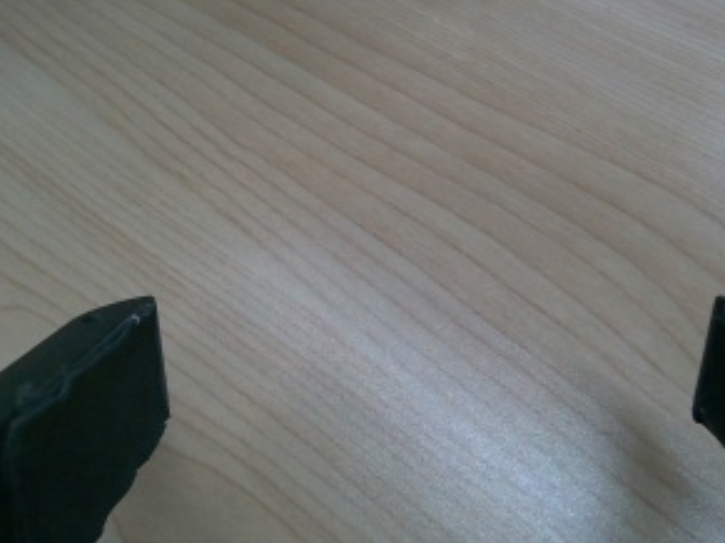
Estimate how far from the lens the surface at (43,63) is. Tell me briefly. Roughly 0.185 m.
How far are the surface at (285,359) and the surface at (43,63) from each other? Tell me briefly. About 0.142 m, straight-line.
From this vantage point, how far off is the surface at (703,509)? Answer in a sentence. That's 0.098 m.
